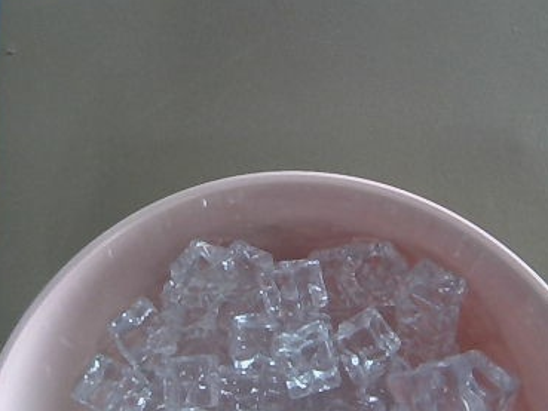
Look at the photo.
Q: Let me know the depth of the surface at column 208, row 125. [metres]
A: 0.320 m.
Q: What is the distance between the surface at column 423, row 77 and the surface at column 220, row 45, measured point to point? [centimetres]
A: 9.6 cm.
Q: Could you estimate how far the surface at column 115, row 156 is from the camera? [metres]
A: 0.323 m.
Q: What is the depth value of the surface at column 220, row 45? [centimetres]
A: 32.1 cm.
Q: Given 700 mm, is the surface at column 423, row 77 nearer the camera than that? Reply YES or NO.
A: YES.
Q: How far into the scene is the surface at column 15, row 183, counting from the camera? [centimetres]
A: 32.7 cm.
